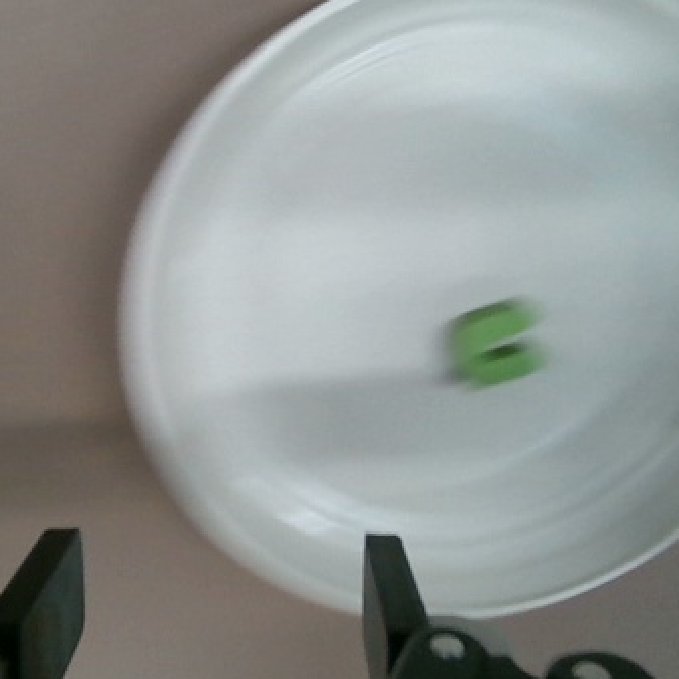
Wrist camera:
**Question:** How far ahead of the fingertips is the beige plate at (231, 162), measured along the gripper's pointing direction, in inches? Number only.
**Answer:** 2.3

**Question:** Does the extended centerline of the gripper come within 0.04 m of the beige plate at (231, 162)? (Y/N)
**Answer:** N.

